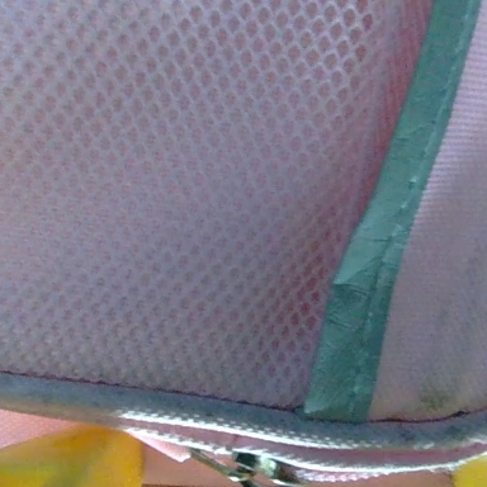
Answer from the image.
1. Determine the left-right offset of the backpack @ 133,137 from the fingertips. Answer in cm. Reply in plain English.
Around 2 cm to the left.
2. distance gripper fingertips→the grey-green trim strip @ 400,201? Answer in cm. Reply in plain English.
Something like 5 cm.
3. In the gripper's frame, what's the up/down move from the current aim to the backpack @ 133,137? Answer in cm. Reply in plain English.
It's 6 cm up.
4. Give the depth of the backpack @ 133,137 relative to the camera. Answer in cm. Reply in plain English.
Close to 6 cm.
